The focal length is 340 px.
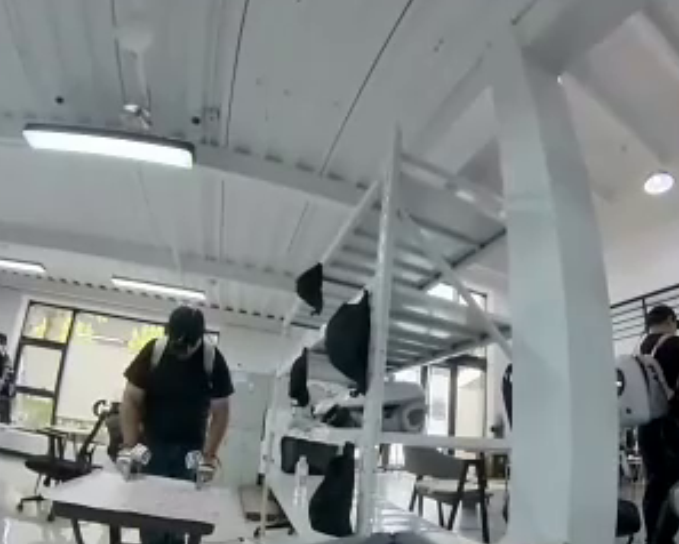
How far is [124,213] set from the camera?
11.230ft

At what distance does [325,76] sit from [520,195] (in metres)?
1.42

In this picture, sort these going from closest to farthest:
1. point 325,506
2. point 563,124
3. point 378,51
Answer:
1. point 325,506
2. point 563,124
3. point 378,51

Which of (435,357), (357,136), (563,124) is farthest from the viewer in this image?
(357,136)

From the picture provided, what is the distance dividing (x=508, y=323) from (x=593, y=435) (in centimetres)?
49.0

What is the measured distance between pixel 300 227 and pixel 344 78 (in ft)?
5.51

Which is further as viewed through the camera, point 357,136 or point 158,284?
point 158,284

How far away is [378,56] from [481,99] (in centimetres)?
60.3

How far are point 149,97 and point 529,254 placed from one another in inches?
94.90

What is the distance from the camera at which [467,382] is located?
4970mm

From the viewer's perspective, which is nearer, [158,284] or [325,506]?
[325,506]

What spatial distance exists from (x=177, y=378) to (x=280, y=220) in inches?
76.36

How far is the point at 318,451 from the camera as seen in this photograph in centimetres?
266.6

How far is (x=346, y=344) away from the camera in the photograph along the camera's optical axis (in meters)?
0.87

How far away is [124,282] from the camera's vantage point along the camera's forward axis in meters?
4.02

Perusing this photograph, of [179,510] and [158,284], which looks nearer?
[179,510]

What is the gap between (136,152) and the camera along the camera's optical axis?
6.836ft

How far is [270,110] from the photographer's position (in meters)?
2.27

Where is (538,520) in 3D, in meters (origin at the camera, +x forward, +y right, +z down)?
(0.634, 0.506, 0.618)

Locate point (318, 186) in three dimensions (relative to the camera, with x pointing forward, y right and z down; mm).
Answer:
(2697, -159, -652)

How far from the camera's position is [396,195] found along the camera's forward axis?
1066 millimetres

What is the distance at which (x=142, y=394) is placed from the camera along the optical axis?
1804 mm

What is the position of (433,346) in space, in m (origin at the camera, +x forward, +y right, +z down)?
(1.526, 0.431, 0.334)
